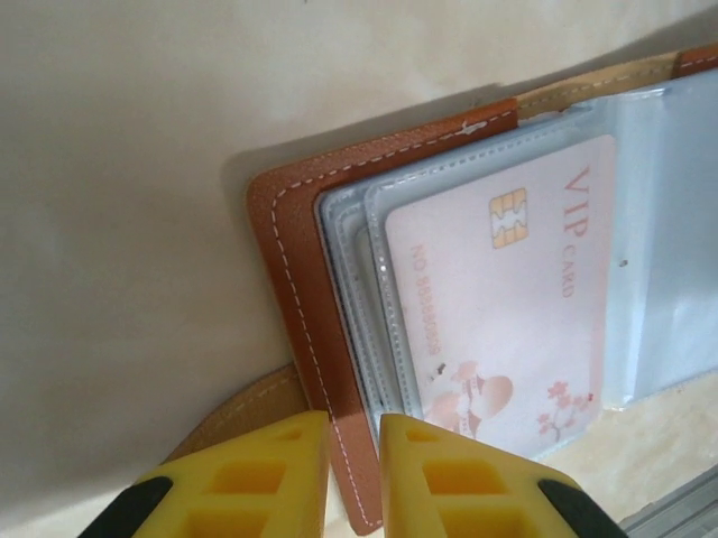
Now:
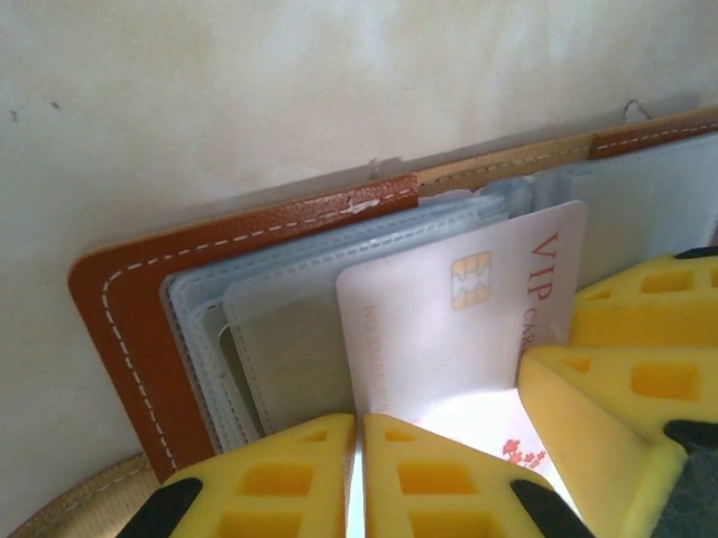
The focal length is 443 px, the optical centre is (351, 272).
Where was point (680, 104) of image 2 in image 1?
out of view
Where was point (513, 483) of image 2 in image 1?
on the gripper
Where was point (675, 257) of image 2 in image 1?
out of view
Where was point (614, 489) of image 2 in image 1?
out of view
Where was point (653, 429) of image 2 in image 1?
out of view
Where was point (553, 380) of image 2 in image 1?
moved
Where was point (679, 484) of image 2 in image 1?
out of view
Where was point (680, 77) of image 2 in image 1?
out of view
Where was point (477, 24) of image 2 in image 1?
out of view
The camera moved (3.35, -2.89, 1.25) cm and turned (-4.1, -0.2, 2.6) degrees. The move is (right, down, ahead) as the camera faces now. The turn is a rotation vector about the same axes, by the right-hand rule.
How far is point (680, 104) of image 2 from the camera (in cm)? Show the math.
In image 1: out of view, so can't triangulate
Estimated depth ~ 10.8 cm
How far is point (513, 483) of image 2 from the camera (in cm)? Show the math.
In image 1: it moves with the camera, so can't triangulate
Estimated depth ~ 6.2 cm
